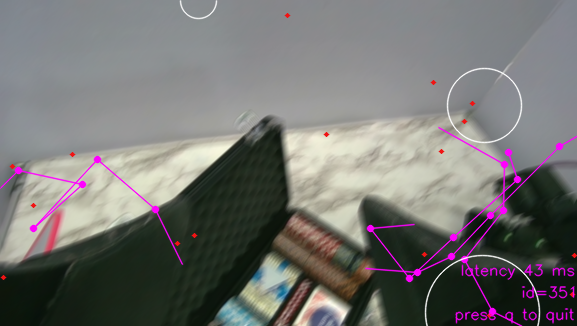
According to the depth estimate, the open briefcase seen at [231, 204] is 43 cm from the camera.
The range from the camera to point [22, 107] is 53 cm.
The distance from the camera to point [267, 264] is 51 cm.
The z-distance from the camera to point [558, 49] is 65 cm.
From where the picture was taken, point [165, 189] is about 62 cm away.
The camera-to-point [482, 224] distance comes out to 52 cm.
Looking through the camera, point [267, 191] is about 50 cm away.
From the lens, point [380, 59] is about 64 cm away.
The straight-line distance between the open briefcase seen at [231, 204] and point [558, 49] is 78 cm.
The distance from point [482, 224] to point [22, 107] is 85 cm.
